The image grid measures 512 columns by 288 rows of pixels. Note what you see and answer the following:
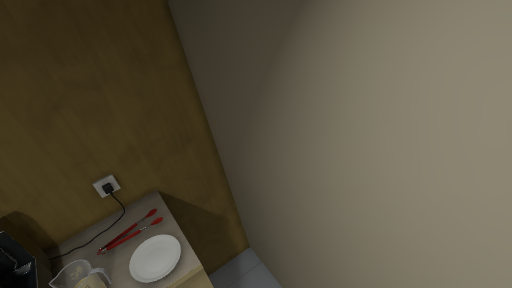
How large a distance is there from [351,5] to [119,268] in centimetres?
120.9

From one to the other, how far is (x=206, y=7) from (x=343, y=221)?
2.324 ft

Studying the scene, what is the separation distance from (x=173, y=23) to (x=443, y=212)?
109.7 cm

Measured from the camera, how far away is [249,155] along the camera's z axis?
4.020 ft

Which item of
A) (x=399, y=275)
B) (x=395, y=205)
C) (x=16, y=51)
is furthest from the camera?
(x=16, y=51)

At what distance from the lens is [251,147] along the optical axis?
1161 mm

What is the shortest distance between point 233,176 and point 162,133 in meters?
0.420

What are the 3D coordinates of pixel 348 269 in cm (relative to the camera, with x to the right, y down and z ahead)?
(28.0, 37.9, 95.4)

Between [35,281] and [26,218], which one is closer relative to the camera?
[35,281]

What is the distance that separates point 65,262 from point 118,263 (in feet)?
0.794

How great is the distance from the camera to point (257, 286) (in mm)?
1941

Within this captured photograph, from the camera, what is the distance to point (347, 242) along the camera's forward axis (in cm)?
87.2

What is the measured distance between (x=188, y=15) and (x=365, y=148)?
76.4cm

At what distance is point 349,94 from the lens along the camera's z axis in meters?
0.575

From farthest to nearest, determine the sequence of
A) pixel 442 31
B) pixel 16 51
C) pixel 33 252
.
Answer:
pixel 33 252, pixel 16 51, pixel 442 31

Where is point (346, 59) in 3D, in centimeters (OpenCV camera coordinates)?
(15.4, -14.4, 53.9)

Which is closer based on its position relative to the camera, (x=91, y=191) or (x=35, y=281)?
(x=35, y=281)

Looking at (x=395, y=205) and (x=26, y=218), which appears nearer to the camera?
(x=395, y=205)

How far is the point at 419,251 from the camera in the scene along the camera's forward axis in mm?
623

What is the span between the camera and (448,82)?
406 mm

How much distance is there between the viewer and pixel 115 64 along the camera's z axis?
1163 millimetres

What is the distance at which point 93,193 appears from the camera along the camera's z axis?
1.345 m

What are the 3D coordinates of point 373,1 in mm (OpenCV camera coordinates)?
(164, -199, 441)
